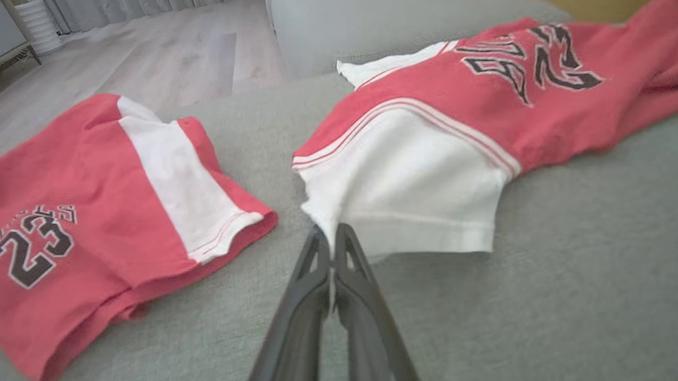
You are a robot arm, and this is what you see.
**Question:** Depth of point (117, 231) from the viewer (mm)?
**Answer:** 167 millimeters.

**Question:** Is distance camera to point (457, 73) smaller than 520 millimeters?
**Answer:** Yes.

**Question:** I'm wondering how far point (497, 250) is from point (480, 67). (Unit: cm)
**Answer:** 14.0 centimeters.

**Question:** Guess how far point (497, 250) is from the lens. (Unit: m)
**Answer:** 0.163 meters.

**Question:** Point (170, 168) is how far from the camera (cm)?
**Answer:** 19.6 centimeters.

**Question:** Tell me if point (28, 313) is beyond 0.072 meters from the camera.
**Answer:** Yes.

